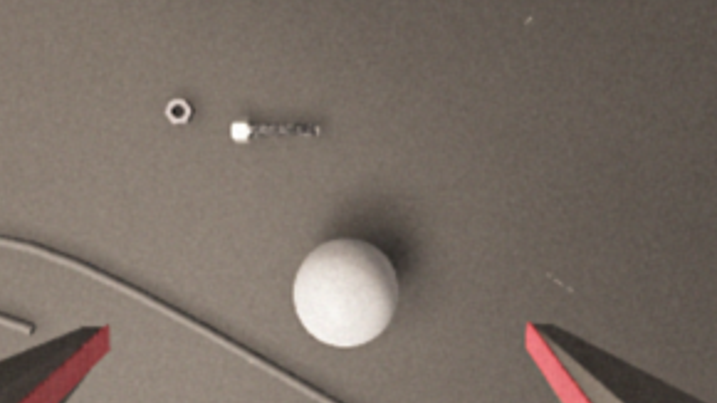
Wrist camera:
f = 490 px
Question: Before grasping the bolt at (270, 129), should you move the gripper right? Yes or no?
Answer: no

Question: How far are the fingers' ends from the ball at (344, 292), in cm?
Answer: ~12.0 cm

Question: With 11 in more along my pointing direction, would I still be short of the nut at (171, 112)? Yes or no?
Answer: no

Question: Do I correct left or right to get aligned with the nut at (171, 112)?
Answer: left

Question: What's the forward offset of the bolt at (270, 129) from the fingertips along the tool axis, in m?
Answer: ~0.163 m

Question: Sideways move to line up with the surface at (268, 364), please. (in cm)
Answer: left: 4.5 cm

